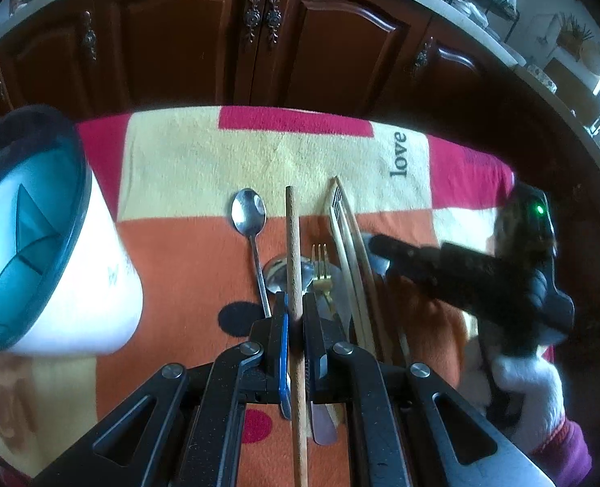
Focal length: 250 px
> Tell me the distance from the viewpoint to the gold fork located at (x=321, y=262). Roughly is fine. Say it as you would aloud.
Twenty centimetres
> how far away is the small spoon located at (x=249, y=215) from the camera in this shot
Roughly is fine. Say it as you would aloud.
Twenty-one centimetres
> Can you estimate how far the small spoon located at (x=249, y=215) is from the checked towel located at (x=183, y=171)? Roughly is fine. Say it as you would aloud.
Seven centimetres
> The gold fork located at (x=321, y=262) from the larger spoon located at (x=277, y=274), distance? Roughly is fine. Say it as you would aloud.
Four centimetres
